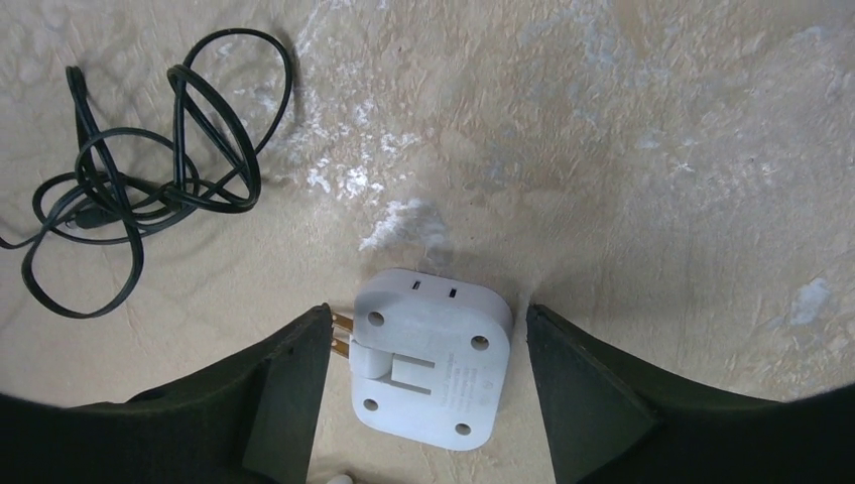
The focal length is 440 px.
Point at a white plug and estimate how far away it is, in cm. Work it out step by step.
Pixel: (432, 322)
Edge pixels: (349, 343), (504, 376)
Span in pixels = sqrt((504 - 349)**2 + (376 - 343)**2) = 158 px
Physical span ~ 5.6 cm
Distance from the camera = focal length * physical span / span in pixels = 440 * 5.6 / 158 = 15.6 cm
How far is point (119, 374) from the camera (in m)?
0.222
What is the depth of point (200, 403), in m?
0.070
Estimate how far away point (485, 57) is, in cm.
12.5
